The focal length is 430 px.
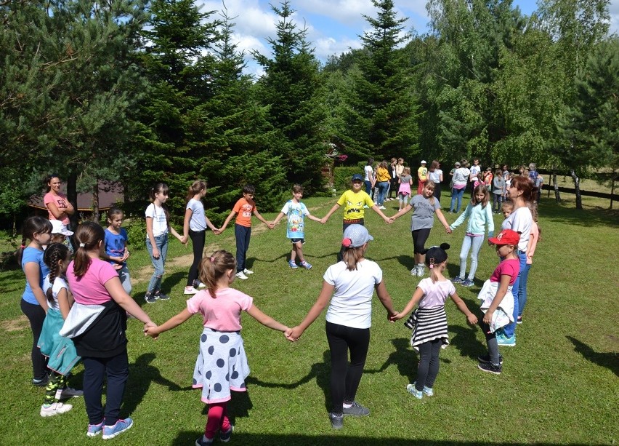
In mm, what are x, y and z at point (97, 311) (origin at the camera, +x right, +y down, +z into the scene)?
(-1897, 794, 3836)

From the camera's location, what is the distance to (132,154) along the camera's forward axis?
14.1 meters

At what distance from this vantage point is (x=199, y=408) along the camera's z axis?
4.54m

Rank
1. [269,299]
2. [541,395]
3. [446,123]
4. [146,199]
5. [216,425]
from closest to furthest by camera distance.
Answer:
[216,425] < [541,395] < [269,299] < [146,199] < [446,123]

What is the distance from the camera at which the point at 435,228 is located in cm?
1422

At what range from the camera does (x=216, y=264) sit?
143 inches

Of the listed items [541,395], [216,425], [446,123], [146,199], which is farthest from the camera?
[446,123]

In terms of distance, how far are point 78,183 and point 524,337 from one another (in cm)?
1768

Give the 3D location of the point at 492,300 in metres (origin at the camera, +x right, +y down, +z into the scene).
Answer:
(2.18, 0.93, 5.10)

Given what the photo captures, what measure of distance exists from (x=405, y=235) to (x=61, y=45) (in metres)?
10.7

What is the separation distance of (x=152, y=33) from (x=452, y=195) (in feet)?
39.5

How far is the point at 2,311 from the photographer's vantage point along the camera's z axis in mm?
7656

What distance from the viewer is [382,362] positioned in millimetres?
5555

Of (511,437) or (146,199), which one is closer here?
(511,437)

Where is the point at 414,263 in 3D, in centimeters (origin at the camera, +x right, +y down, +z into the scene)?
(248, 95, 1013)

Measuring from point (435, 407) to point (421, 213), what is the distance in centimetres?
463

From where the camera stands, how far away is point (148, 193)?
14922mm

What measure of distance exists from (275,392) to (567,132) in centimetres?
1826

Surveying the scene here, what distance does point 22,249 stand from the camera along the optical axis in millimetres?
4984

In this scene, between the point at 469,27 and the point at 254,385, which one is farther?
the point at 469,27

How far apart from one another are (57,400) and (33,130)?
25.9ft

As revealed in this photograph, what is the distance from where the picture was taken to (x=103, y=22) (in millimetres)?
11945

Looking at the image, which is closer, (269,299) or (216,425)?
(216,425)
